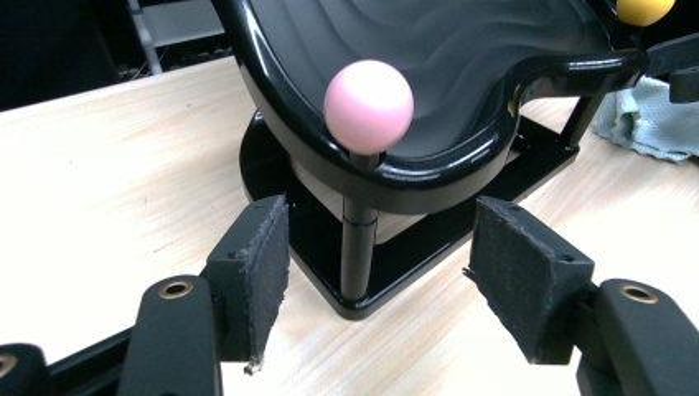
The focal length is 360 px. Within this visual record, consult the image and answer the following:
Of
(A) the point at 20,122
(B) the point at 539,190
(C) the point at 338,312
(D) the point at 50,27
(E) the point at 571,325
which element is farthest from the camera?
(D) the point at 50,27

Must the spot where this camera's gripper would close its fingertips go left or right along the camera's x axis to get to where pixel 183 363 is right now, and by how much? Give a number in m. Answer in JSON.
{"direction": "left", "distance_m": 0.033}

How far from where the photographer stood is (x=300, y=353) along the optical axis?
0.631 feet

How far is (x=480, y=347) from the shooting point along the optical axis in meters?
0.199

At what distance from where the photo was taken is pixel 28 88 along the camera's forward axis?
1.236 meters

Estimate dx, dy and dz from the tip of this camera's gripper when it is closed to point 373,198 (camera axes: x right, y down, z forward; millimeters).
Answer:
(0, -7, 26)

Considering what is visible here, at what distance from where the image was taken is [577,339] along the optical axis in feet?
0.228

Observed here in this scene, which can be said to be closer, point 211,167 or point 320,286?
point 320,286

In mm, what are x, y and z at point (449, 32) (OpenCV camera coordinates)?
(57, -95, 204)

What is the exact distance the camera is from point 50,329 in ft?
0.643

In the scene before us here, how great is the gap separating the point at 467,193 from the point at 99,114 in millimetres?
365

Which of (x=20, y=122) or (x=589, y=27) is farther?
(x=20, y=122)

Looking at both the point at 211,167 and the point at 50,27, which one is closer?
the point at 211,167

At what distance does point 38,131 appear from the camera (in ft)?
1.069

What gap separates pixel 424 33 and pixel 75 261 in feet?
0.840

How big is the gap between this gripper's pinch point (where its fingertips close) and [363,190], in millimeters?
26

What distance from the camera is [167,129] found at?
337 millimetres

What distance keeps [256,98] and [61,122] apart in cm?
30.6

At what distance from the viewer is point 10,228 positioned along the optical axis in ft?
0.800

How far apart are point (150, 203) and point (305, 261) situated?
0.134 m

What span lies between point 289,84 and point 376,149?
44 mm

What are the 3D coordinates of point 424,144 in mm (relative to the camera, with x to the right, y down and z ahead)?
(34, -24, 162)

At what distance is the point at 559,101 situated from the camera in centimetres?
40.6

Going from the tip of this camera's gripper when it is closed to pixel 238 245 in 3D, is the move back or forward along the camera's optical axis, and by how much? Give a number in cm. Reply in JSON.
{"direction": "back", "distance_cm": 3.8}

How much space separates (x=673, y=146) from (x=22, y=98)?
5.766 feet

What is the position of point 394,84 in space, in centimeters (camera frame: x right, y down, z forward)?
(1.5, -3.7, 11.5)

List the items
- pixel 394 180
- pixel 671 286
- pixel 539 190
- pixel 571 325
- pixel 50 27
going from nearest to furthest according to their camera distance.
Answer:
pixel 571 325
pixel 394 180
pixel 671 286
pixel 539 190
pixel 50 27
